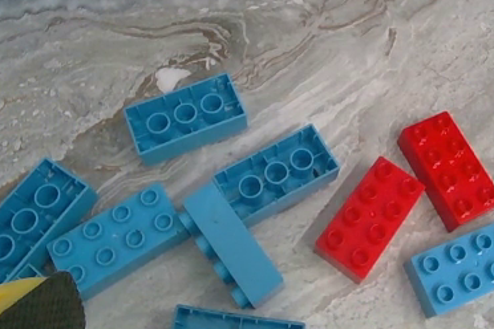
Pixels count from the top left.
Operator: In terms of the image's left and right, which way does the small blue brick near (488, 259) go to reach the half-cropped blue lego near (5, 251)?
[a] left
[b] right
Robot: a
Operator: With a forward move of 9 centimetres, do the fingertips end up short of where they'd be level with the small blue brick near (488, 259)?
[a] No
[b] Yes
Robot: b
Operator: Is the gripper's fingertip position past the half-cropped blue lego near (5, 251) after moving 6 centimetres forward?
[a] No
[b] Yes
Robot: a
